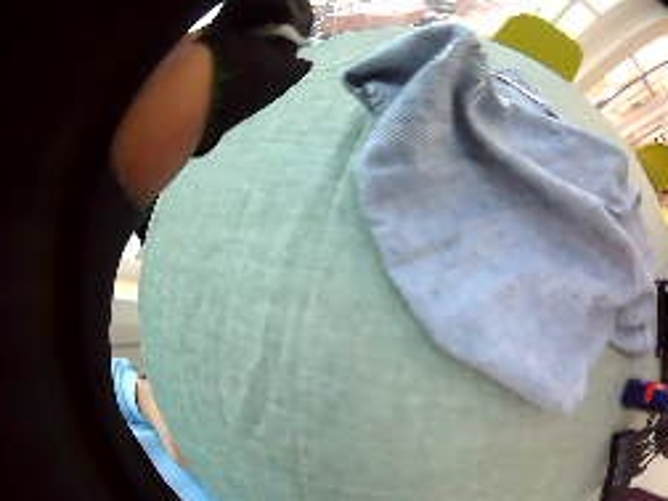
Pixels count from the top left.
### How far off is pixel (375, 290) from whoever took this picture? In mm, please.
122 mm.

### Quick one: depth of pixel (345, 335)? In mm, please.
118 mm.

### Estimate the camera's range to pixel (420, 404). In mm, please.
100 mm.

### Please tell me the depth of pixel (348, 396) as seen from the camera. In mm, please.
109 mm.

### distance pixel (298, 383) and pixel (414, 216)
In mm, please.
122 mm.

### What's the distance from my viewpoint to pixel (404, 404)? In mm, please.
101 mm.

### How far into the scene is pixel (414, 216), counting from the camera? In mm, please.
121 mm.

